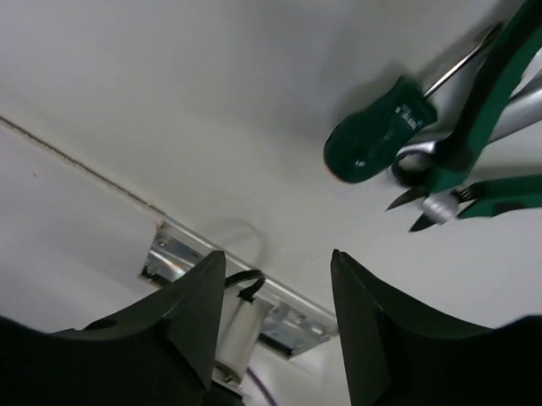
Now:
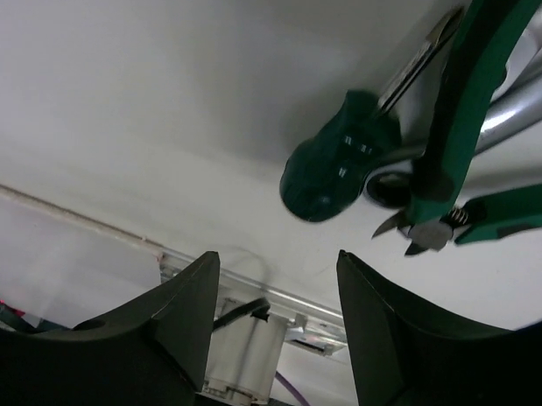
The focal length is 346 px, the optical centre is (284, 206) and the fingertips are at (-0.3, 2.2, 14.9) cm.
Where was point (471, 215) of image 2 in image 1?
[474, 193]
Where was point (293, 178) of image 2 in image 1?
[341, 139]
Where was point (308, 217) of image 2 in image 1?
[345, 176]
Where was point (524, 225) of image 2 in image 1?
[517, 204]
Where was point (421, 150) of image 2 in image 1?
[447, 134]
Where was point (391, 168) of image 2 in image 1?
[417, 147]
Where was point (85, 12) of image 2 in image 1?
out of view
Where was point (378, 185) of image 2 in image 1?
[398, 167]
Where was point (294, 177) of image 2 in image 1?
[343, 138]
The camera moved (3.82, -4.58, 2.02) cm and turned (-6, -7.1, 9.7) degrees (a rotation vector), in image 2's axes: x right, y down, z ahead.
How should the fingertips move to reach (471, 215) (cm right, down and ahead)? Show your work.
Same point in image 1: (474, 193)
Lens distortion: small
Corrected for the turn = (474, 193) rotated by (6, 7.1, -9.7) degrees = (529, 115)
Disparity in y = 115 - 215 = -100 px
Pixels from centre = 115 - 206 = -91 px
Depth = (focal length × move down - pixels from centre × move ahead) / disparity = (346 × (-4.58) - (-91) × 2.02) / (-100) = (-1584.68 - (-183.82)) / (-100) = -1400.86 / (-100) = 14.0 cm
Right of the camera = (x - centre x) × depth / focal length = (471 - 284) × 14.0 / 346 = 7.6 cm
Down from the camera = (y - centre y) × depth / focal length = (215 - 206) × 14.0 / 346 = 0.4 cm
From the fingertips = (right, down, depth) - fingertips = (7.6, 0.4, 14.0) - (-0.3, 2.2, 14.9) = (7.9, -1.8, -0.9) cm
Is that point where the fingertips would close? no
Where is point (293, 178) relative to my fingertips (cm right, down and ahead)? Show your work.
Same point in image 1: (341, 139)
Lens distortion: small
Corrected for the turn = (341, 139) rotated by (6, 7.1, -9.7) degrees = (372, 85)
Disparity in y = 85 - 178 = -93 px
Pixels from centre = 85 - 206 = -121 px
Depth = (focal length × move down - pixels from centre × move ahead) / disparity = (346 × (-4.58) - (-121) × 2.02) / (-93) = (-1584.68 - (-244.42)) / (-93) = -1340.26 / (-93) = 14.4 cm
Right of the camera = (x - centre x) × depth / focal length = (293 - 284) × 14.4 / 346 = 0.4 cm
Down from the camera = (y - centre y) × depth / focal length = (178 - 206) × 14.4 / 346 = -1.2 cm
From the fingertips = (right, down, depth) - fingertips = (0.4, -1.2, 14.4) - (-0.3, 2.2, 14.9) = (0.7, -3.4, -0.5) cm
Is that point where the fingertips would close? no
